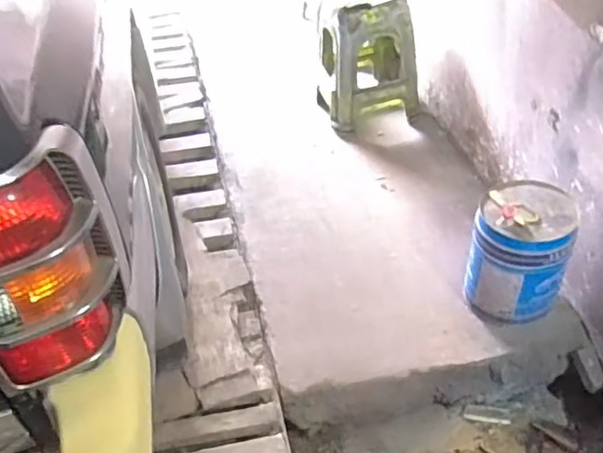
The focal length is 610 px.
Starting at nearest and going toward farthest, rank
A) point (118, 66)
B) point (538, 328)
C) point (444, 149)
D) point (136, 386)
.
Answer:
point (136, 386) → point (118, 66) → point (538, 328) → point (444, 149)

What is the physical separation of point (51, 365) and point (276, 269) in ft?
4.414

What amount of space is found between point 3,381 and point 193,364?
1.073 metres

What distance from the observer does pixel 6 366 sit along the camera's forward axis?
0.801 m

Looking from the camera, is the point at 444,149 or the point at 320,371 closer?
the point at 320,371

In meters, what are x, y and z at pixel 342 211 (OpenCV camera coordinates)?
(0.161, -0.045, 2.510)

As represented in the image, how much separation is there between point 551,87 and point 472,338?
0.808 meters

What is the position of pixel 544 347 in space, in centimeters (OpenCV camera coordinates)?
(77.1, 39.7, 192.5)

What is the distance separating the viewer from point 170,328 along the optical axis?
1.500 meters

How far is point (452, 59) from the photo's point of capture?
271.1 cm

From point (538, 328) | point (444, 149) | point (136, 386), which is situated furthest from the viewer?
point (444, 149)

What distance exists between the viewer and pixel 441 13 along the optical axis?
2.739m

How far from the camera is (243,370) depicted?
186.9cm

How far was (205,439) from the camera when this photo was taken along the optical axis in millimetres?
1727

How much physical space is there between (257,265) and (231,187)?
57.5cm

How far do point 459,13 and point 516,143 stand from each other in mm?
642

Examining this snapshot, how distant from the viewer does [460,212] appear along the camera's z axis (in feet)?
7.773

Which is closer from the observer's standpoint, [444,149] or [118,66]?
[118,66]

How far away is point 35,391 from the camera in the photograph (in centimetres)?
86.5

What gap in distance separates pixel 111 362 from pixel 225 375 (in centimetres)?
98.5

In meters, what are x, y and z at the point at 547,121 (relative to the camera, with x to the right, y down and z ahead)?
(0.778, -0.318, 2.022)

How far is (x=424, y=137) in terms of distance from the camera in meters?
2.806

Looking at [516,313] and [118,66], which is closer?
[118,66]
